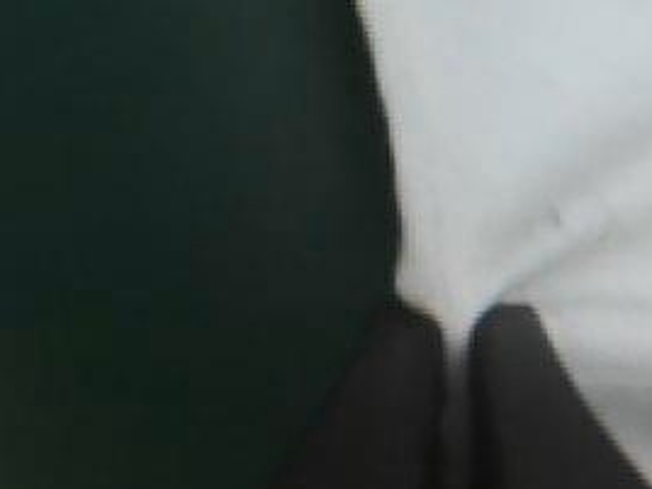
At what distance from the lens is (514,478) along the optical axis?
0.283 ft

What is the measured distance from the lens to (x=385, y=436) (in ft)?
0.302

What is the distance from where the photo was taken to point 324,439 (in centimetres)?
9.3

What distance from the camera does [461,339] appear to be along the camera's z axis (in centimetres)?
11.0
